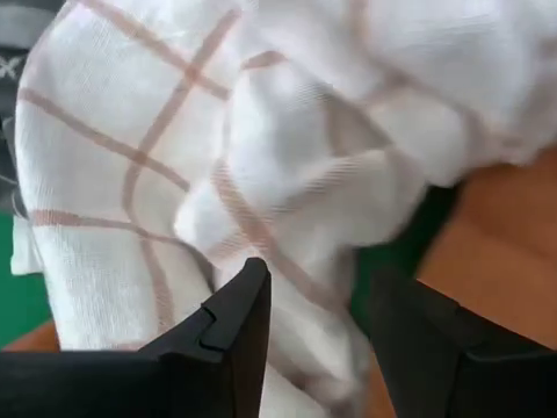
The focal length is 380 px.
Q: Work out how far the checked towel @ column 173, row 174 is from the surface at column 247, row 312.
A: 134 millimetres.
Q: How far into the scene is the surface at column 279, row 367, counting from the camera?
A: 162 millimetres.
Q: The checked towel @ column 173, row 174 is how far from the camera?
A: 191 millimetres.
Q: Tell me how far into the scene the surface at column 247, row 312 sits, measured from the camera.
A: 71 millimetres.
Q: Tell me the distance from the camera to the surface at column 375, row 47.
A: 120 millimetres.
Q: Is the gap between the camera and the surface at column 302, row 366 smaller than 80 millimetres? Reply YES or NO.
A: NO.
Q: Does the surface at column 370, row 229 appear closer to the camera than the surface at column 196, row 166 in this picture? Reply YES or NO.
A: YES.
